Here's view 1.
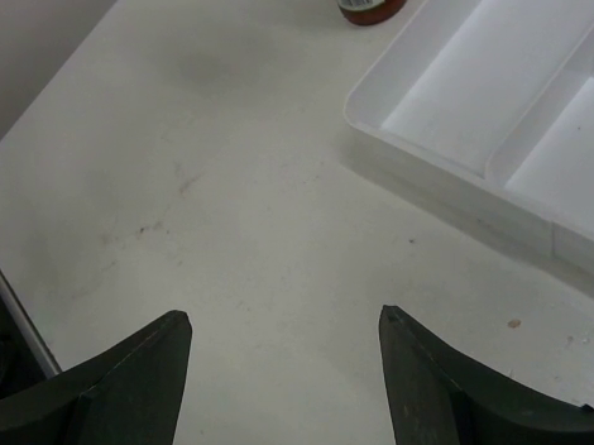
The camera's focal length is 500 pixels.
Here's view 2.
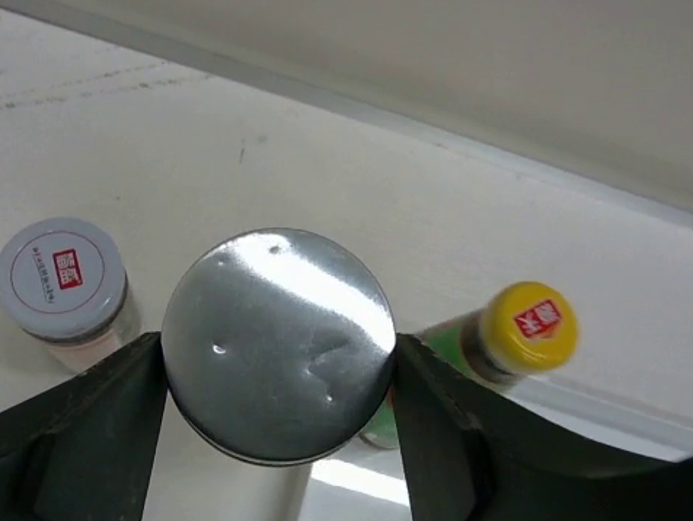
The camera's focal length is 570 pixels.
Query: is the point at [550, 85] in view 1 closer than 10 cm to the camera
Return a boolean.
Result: False
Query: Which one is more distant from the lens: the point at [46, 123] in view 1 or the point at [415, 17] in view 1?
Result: The point at [46, 123] in view 1
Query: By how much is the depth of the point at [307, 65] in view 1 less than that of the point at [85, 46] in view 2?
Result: 6.3 cm
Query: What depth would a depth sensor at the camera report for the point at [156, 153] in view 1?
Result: About 41.5 cm
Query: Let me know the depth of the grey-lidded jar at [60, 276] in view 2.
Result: About 26.8 cm
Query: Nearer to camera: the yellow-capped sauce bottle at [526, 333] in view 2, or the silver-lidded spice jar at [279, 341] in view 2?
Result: The silver-lidded spice jar
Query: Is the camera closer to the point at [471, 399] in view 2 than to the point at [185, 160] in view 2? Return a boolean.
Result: True
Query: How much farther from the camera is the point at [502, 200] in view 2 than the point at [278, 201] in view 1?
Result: 14.1 cm
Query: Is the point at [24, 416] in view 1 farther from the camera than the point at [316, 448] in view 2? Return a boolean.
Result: False
